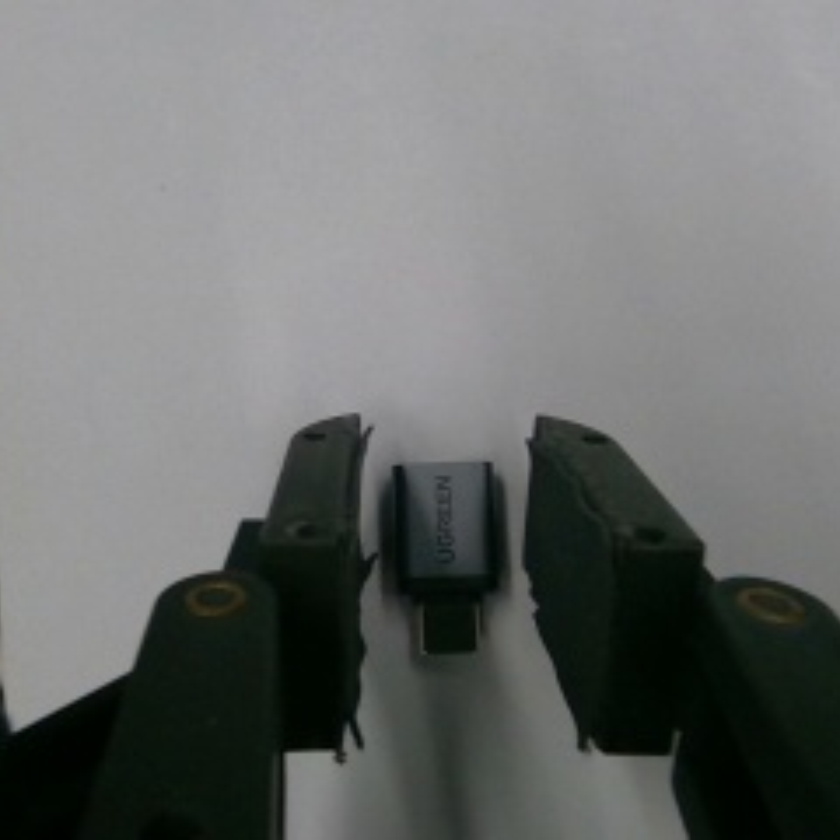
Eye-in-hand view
In the real world, how wide is the small dark adapter near column 439, row 491? Tell me briefly.
=> The small dark adapter near column 439, row 491: about 1.3 centimetres.
Give an estimate of the overall length of the small dark adapter near column 439, row 491. Answer in a sentence.
=> I'd put the small dark adapter near column 439, row 491 at 2.6 centimetres.
